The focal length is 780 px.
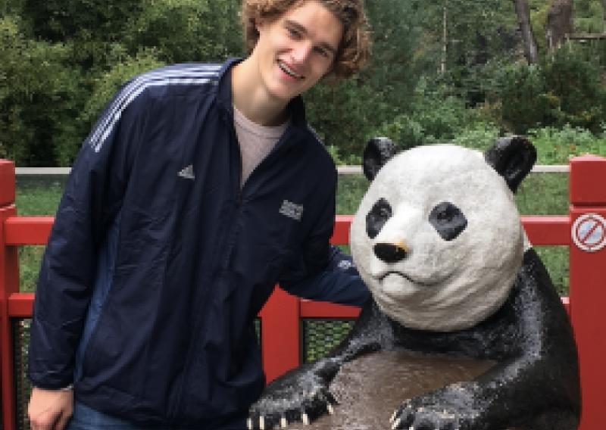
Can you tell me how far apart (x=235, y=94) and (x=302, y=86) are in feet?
0.62

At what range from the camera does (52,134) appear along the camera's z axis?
849 cm

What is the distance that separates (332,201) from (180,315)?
0.55m

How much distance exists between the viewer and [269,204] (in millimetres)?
2012

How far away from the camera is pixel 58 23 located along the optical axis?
866 centimetres

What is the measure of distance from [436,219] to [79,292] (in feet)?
2.93

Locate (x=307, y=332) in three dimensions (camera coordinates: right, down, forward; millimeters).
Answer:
(16, 440, 2912)

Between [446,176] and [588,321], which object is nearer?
[446,176]

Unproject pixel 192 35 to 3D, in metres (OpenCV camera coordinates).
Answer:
(-1.31, -2.12, 9.20)

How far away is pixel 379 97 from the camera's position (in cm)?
1003

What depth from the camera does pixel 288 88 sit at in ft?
6.13

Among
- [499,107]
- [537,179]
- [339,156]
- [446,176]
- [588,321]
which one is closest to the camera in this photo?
[446,176]

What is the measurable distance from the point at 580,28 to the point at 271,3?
20.9m

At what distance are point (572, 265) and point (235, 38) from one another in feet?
26.5

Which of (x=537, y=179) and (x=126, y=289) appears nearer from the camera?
(x=126, y=289)

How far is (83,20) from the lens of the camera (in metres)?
8.76

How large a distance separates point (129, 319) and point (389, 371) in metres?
0.67

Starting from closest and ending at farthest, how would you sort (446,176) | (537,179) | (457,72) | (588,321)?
(446,176), (588,321), (537,179), (457,72)

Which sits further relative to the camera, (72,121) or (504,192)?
(72,121)

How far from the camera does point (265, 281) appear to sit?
2059 millimetres

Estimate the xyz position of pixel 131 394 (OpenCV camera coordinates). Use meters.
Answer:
(-0.43, 0.45, 1.96)

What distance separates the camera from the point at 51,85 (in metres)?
8.01

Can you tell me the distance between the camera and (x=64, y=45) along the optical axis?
29.1 ft
